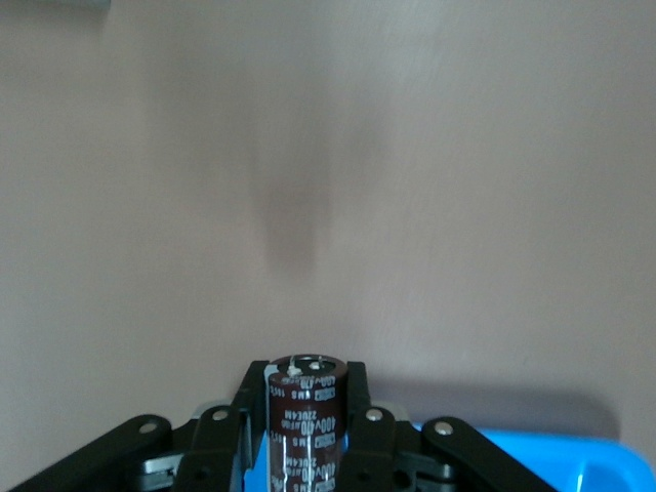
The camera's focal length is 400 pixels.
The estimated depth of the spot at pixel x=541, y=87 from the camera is 8.9 inches.
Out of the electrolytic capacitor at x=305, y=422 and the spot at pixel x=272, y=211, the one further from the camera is the spot at pixel x=272, y=211.
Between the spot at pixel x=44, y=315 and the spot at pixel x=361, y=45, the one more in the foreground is the spot at pixel x=361, y=45.
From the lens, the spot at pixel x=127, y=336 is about 10.4 inches away.
